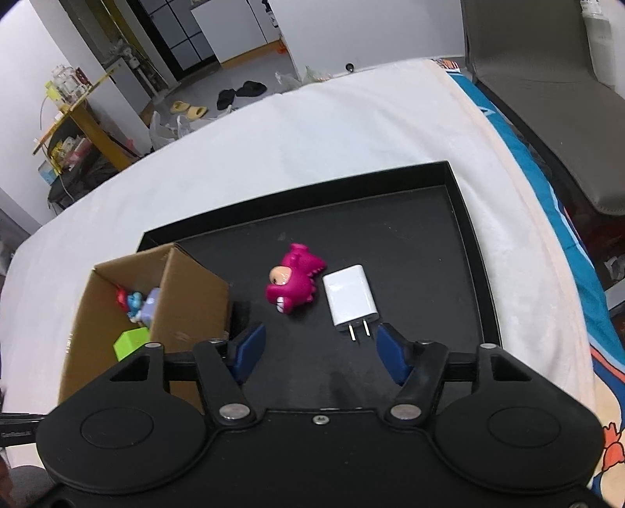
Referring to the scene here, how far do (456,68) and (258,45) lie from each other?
220.0 centimetres

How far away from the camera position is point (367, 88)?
1.392 ft

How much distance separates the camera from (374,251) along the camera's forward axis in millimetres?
268

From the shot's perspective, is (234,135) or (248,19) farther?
(248,19)

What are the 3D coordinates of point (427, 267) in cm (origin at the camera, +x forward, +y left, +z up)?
(24.4, -9.2, -0.7)

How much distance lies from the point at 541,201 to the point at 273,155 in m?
0.356

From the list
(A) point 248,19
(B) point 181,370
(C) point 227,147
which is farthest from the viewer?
(A) point 248,19

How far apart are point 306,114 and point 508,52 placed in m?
0.460

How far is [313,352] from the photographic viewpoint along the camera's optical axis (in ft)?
0.778

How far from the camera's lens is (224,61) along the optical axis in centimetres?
198.2

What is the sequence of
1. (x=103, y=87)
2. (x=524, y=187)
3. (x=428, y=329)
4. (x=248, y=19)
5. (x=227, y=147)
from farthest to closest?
(x=248, y=19)
(x=103, y=87)
(x=227, y=147)
(x=524, y=187)
(x=428, y=329)

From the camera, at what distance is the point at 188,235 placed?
36.0 centimetres

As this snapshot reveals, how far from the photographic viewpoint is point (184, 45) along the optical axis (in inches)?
82.11

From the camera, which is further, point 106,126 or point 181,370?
point 106,126

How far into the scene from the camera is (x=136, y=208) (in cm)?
47.8

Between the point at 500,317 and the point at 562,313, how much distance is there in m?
0.058

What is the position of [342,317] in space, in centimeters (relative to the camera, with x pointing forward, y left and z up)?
(22.8, -1.6, -4.7)

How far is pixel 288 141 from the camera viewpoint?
413 mm

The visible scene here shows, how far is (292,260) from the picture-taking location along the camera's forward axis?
256 millimetres

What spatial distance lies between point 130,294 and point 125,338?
0.069 metres

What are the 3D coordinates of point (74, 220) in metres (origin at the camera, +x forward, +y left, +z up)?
(0.610, 0.719, 0.110)

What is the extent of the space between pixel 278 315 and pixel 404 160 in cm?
22.4

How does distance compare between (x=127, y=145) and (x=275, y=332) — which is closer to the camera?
(x=275, y=332)
